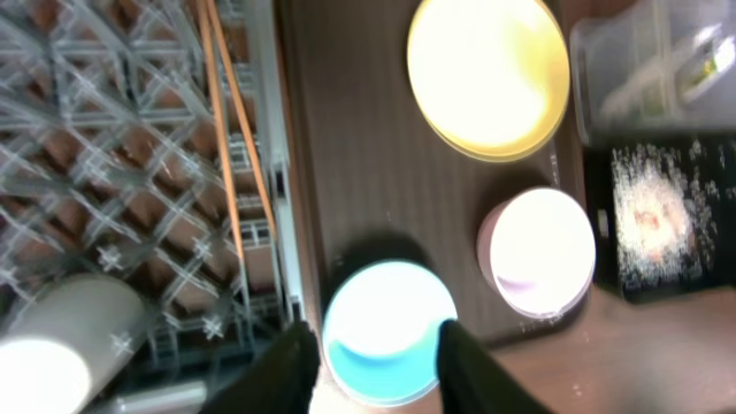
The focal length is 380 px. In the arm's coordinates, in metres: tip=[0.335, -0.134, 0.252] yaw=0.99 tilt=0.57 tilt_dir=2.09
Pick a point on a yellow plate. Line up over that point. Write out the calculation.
Yellow plate: at (487, 52)
Going straight down, the gripper lands at: (302, 267)
Gap right in the image: about 0.193 m
Gap up in the image: about 0.209 m
Image right, in the arm's axes = (cos(yaw), sin(yaw)) = (cos(0.99), sin(0.99)) = (0.549, 0.836)
Image up, in the arm's axes = (-sin(yaw), cos(yaw)) = (-0.836, 0.549)
Move = gap right * image right + gap up * image up = 0.193 * (0.549, 0.836) + 0.209 * (-0.836, 0.549) = (-0.069, 0.276) m
Goal = tip + move = (0.335, -0.134) + (-0.069, 0.276) = (0.266, 0.142) m
Length of the move = sqrt((-0.069)^2 + 0.276^2) = 0.284 m
Already lined up (within 0.02 m)? 0.284 >= 0.02, so no
